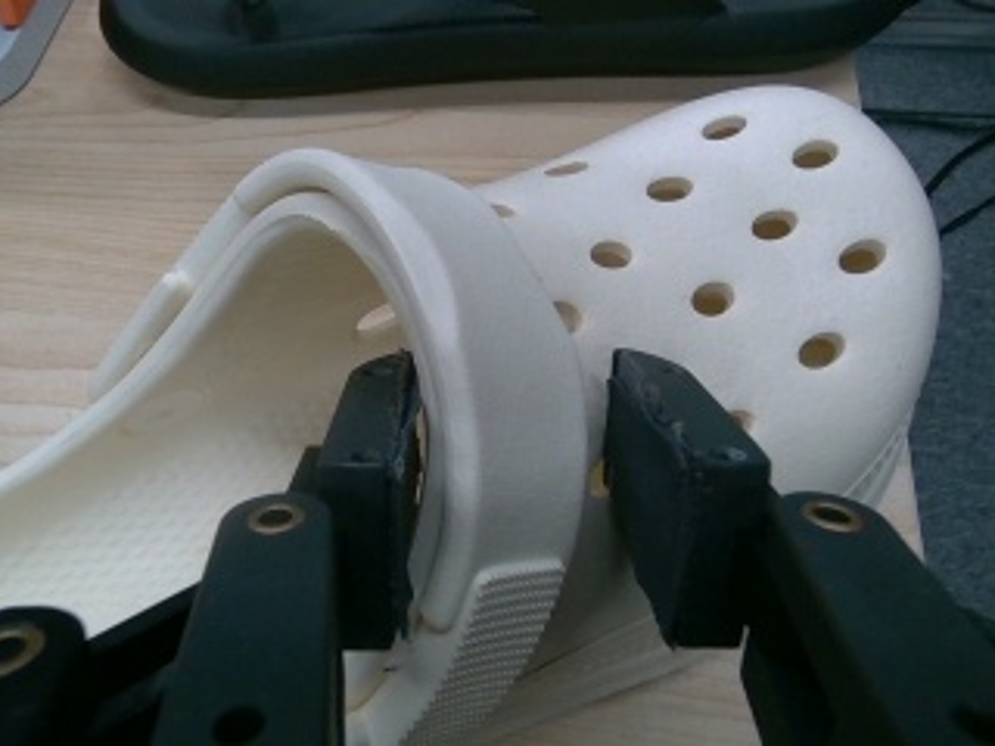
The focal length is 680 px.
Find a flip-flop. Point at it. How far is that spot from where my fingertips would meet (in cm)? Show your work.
Where the fingertips would meet: pixel (512, 411), depth ≈ 11.2 cm
Flip-flop: pixel (219, 48), depth ≈ 23.4 cm
Forward = object depth - fingertip depth = 23.4 - 11.2 = 12.2 cm
Right of the fingertips ≈ -9.2 cm
Down from the fingertips ≈ -11.9 cm
Straight-line distance = sqrt(forward^2 + right^2 + down^2) = sqrt(12.2^2 + (-9.2)^2 + (-11.9)^2) = 19.4 cm
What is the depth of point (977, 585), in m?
0.797
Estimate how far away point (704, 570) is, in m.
0.074
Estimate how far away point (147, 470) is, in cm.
15.8
